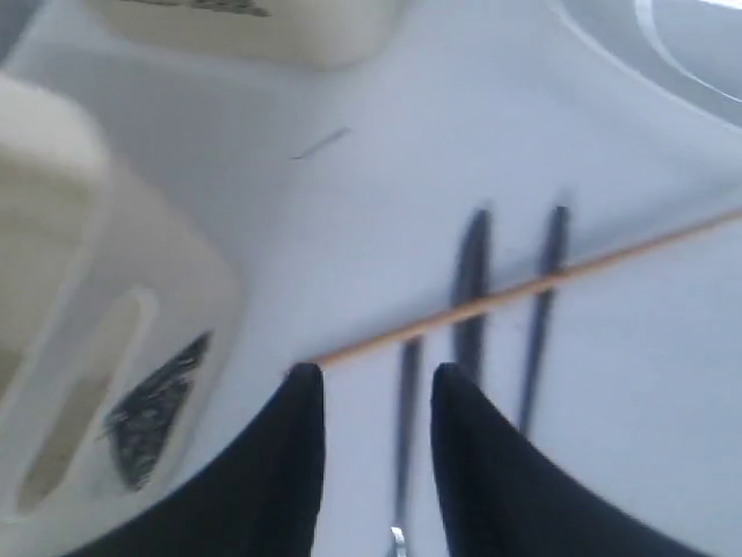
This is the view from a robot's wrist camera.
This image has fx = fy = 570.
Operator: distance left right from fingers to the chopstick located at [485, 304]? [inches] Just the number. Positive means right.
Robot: 2.3
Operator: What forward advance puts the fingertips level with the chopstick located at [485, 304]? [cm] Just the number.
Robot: 16.3
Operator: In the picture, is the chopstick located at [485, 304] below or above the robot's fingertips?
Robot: above
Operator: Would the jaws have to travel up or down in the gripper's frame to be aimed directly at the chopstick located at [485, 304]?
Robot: down
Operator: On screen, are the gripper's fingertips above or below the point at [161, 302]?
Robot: below
